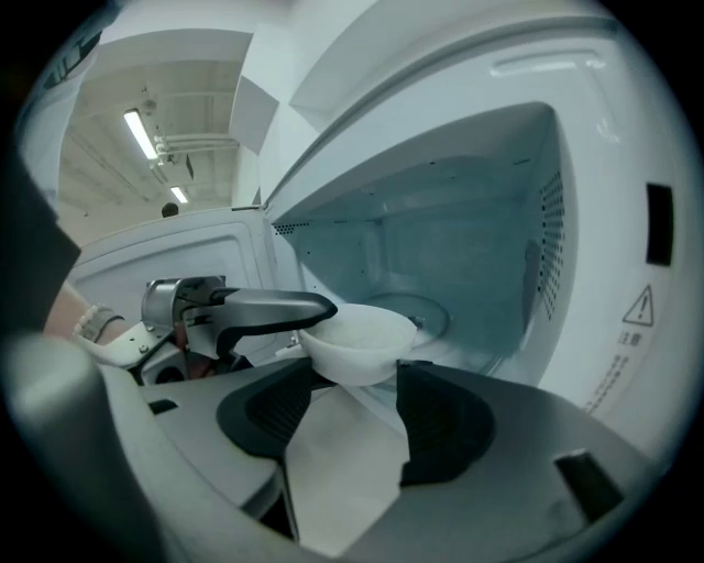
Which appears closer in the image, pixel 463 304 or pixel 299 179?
pixel 299 179

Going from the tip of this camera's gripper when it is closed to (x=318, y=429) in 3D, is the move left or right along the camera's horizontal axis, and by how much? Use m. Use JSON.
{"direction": "left", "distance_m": 0.029}

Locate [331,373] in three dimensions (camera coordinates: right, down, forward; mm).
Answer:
(-14, 57, 94)

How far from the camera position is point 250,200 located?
126.7cm

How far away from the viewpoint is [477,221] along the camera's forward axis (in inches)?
9.11

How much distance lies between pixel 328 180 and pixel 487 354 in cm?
22.0

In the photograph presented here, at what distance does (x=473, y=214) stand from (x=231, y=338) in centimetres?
35.1

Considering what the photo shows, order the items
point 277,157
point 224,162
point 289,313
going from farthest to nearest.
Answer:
point 224,162
point 277,157
point 289,313

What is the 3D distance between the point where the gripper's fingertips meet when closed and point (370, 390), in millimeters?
61

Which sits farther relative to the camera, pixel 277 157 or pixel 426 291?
pixel 277 157

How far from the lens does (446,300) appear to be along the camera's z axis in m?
0.276

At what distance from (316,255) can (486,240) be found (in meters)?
0.291

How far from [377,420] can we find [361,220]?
0.330m

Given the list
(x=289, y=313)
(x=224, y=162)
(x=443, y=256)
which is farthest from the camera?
(x=224, y=162)

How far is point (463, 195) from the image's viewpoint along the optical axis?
20.1cm

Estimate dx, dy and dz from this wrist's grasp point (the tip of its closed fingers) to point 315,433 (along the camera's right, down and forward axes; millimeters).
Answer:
(-32, 101, 23)

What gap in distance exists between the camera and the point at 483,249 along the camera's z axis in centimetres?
23.4

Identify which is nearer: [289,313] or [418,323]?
[289,313]

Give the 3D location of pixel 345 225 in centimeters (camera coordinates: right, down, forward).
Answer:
(-1.5, -10.6, 31.3)

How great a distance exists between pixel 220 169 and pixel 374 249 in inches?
170.62

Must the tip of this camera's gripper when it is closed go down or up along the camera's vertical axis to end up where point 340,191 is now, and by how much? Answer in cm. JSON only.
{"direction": "up", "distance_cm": 12.0}

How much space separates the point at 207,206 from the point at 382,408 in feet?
17.974

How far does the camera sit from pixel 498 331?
16.7 centimetres

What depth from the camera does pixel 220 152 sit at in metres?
2.063

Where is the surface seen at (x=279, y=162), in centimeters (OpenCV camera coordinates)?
(-22.5, -36.1, 42.0)

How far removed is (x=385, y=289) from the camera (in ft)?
1.216

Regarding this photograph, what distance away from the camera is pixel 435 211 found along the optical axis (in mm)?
280
